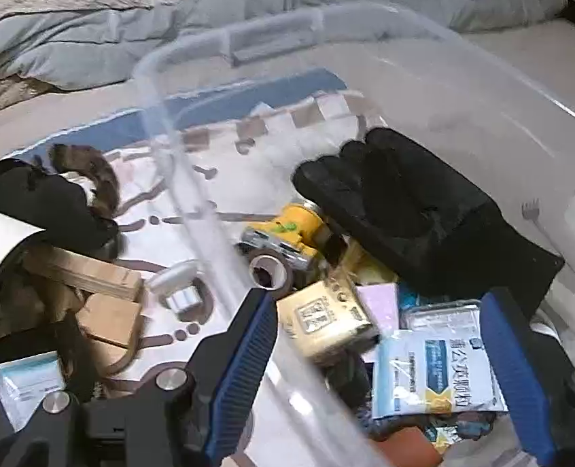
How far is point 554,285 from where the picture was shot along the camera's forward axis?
14.28 inches

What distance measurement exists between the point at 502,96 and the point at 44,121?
656 mm

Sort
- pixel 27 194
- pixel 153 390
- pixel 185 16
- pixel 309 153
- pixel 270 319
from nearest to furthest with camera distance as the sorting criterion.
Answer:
pixel 153 390, pixel 270 319, pixel 27 194, pixel 309 153, pixel 185 16

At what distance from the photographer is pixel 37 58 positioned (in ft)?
1.962

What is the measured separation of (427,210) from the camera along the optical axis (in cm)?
33.8

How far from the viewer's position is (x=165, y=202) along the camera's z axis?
46.5 cm

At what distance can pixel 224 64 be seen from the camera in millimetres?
344

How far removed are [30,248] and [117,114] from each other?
0.291 metres

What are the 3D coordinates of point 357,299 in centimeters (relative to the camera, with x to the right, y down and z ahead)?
(4.9, 4.8, 29.8)

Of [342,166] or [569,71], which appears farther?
[569,71]

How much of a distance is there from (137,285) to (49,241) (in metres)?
0.102

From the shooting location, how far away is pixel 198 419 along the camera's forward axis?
0.252 ft

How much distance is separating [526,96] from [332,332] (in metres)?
0.227

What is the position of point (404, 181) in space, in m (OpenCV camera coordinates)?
(0.106, -0.047, 0.367)

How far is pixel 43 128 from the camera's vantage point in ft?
1.895

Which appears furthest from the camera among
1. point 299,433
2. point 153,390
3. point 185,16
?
point 185,16

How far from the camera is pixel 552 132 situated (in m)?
0.255

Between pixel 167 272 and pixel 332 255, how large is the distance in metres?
0.149

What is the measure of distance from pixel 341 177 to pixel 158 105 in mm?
209

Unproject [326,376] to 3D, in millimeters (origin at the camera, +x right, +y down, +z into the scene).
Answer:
(25, 104, 292)

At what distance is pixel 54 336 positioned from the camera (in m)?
0.320

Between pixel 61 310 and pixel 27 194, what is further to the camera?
pixel 27 194

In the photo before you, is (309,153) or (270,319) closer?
(270,319)
